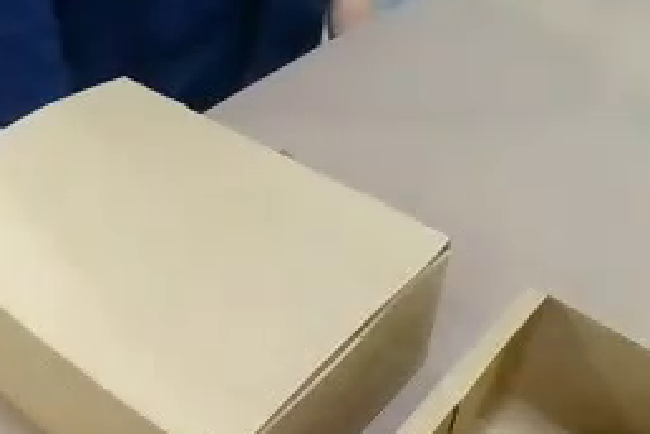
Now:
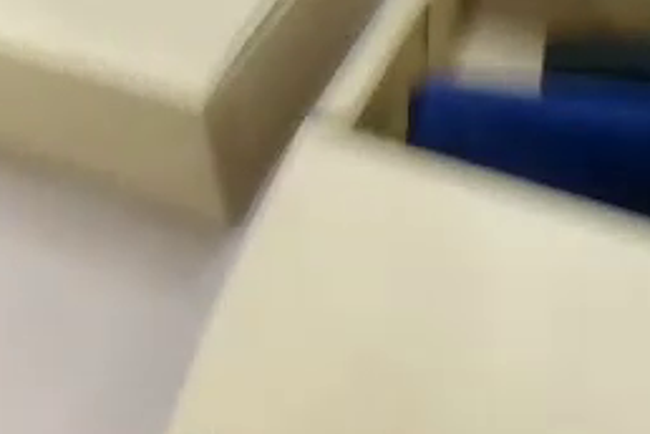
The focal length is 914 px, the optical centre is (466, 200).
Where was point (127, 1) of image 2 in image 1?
[177, 334]
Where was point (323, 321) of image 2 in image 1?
out of view
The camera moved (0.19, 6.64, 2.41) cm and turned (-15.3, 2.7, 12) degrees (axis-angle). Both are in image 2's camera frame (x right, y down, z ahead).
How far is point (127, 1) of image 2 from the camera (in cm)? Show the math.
Same point in image 1: (177, 334)
Lens distortion: too large to triangulate
Depth ≈ 36.0 cm
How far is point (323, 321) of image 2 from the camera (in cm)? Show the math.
Same point in image 1: out of view, so can't triangulate
Depth ≈ 29.2 cm
